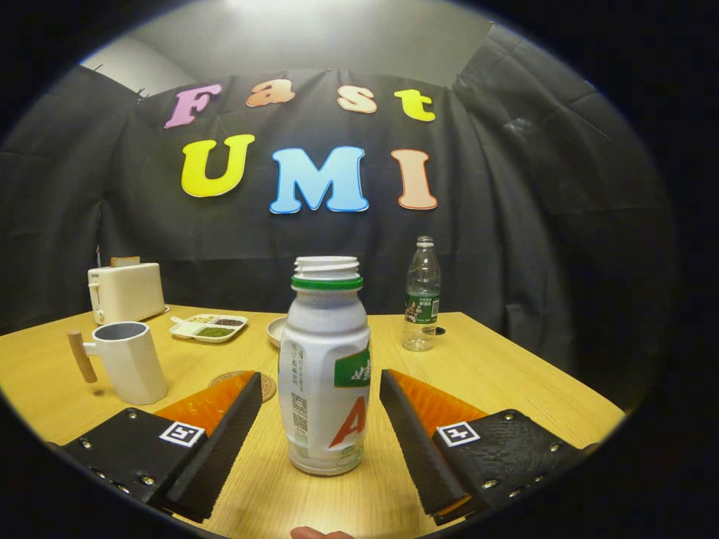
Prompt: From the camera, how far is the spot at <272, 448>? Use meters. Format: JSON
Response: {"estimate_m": 0.154}

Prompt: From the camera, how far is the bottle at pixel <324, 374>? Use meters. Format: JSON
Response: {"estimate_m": 0.110}

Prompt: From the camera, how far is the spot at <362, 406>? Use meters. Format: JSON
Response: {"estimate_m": 0.122}

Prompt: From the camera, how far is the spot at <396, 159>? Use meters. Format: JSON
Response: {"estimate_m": 0.838}

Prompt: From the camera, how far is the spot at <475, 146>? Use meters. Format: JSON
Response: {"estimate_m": 0.817}

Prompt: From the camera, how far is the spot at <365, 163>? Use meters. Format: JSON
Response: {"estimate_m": 0.823}

